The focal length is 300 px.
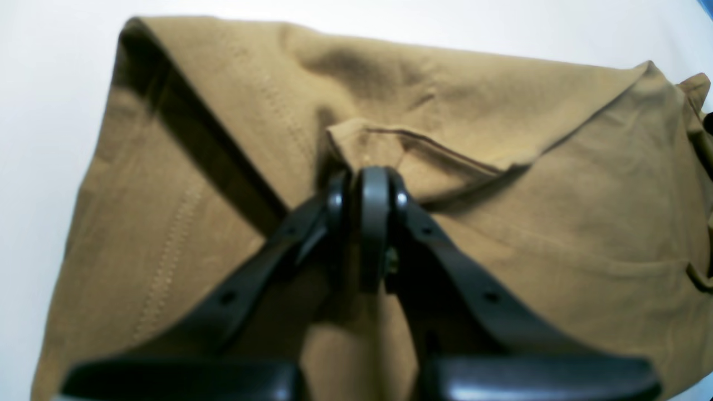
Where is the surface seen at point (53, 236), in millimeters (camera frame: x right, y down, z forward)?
(-107, 12, 103)

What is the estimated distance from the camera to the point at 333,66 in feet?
0.455

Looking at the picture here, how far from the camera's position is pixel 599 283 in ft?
0.611

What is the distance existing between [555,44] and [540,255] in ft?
0.563

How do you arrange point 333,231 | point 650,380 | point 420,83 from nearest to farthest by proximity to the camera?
point 650,380
point 333,231
point 420,83

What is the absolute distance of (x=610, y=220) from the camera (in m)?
0.200

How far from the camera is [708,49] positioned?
362 millimetres

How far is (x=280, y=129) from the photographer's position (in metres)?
0.121

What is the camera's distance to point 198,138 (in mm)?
121

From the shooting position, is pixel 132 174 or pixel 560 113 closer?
pixel 132 174

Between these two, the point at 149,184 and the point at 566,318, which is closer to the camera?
the point at 149,184

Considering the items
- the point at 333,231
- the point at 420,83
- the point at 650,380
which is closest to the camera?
the point at 650,380

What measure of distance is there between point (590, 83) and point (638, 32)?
0.556 feet

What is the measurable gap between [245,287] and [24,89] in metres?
0.123

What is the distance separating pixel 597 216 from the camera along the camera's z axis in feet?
0.644

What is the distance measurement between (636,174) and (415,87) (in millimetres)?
192

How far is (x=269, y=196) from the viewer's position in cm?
12.4

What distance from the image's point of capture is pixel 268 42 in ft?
0.412

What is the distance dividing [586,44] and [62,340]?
0.369m

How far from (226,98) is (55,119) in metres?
0.062

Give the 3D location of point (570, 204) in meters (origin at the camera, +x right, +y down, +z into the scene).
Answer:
(0.131, 0.001, 0.189)

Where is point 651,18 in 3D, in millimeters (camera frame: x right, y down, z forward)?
(305, -196, 312)

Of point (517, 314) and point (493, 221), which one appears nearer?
point (517, 314)
